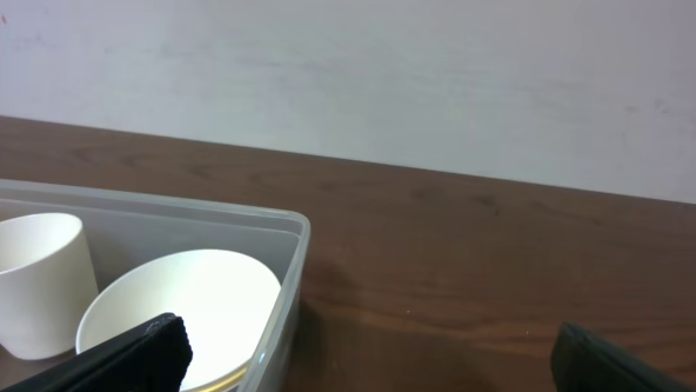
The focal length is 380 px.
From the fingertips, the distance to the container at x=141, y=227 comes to twenty-seven centimetres.
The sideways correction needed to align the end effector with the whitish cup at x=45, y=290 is twenty centimetres to the left.
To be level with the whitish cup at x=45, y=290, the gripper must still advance twelve centimetres.
